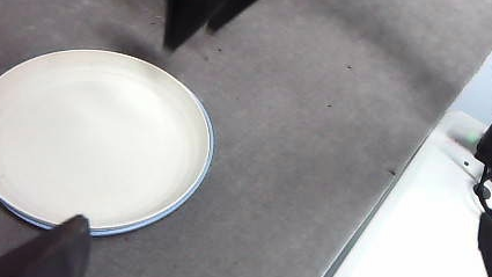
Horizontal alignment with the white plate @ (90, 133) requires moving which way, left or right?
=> left
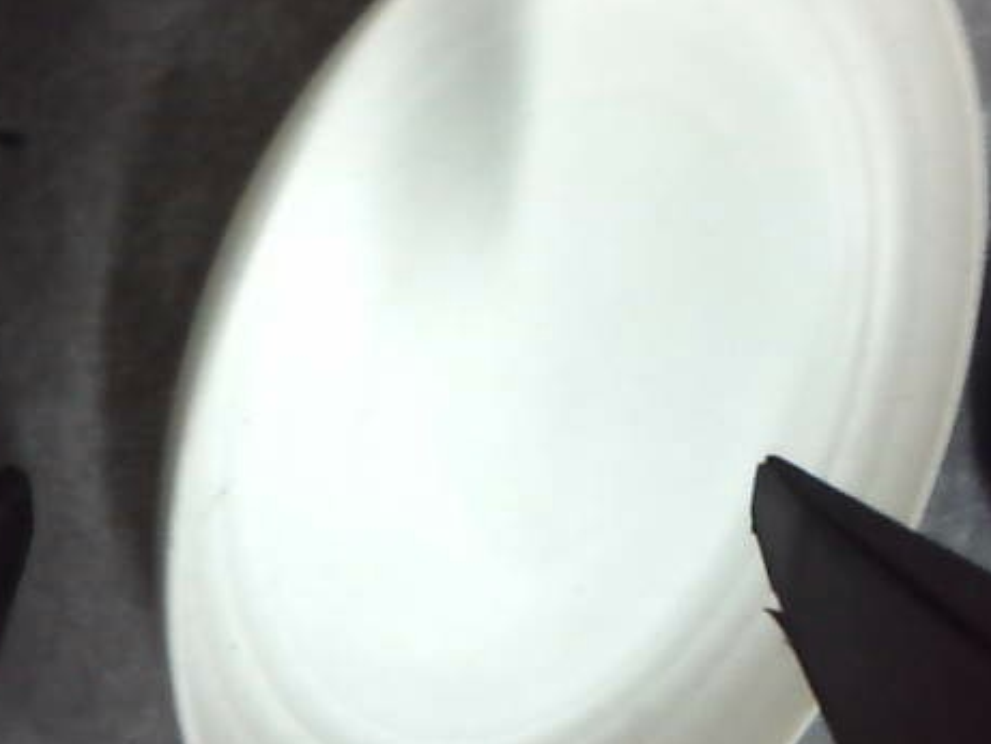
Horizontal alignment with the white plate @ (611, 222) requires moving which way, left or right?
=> right
